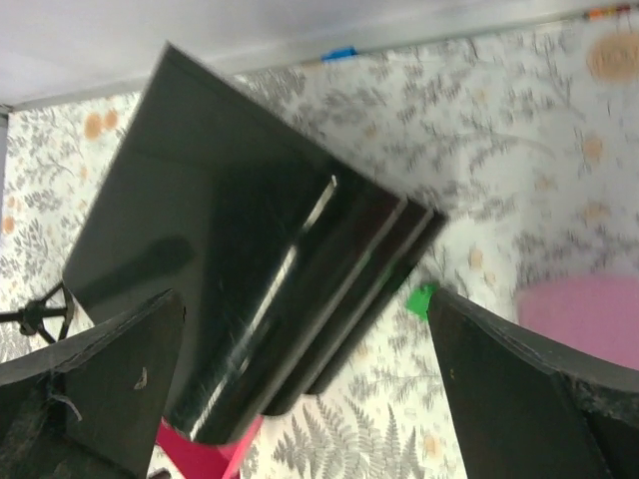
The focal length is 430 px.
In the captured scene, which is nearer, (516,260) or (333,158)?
(333,158)

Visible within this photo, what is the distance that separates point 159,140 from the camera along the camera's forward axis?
0.271 meters

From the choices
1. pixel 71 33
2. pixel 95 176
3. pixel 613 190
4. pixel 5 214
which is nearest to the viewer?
pixel 613 190

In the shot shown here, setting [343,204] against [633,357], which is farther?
[633,357]

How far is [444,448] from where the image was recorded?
14.15 inches

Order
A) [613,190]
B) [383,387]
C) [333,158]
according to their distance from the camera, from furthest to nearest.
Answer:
[383,387] > [613,190] > [333,158]

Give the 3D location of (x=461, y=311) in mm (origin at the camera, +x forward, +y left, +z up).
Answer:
(119, -39, -20)

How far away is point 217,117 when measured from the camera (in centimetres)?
24.8

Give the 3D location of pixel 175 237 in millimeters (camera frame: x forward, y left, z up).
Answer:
(259, 87, 1)

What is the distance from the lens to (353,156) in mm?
410

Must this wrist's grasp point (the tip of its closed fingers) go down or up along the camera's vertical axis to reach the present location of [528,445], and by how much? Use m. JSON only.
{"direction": "down", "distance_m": 0.019}

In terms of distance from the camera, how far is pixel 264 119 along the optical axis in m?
0.232

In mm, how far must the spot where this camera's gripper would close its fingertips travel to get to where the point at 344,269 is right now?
88

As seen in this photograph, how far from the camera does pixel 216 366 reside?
24.6 centimetres

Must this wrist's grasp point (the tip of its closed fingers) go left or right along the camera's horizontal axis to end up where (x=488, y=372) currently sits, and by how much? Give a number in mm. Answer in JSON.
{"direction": "right", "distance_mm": 44}

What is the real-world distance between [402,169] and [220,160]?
0.193 metres

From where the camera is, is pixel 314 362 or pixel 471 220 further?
pixel 471 220

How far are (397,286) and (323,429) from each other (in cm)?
16.7

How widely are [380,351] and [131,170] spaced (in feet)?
0.839

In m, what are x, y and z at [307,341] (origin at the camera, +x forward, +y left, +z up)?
(0.259, 0.008, -0.062)

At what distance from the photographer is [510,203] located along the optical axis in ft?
1.131

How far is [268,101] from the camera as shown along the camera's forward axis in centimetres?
46.1

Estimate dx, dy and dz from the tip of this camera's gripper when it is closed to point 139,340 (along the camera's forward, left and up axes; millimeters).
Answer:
(-42, 41, -6)

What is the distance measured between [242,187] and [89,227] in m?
0.138

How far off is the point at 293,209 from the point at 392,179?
19.1 centimetres

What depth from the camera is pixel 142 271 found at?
27.2cm

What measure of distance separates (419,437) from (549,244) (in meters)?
0.192
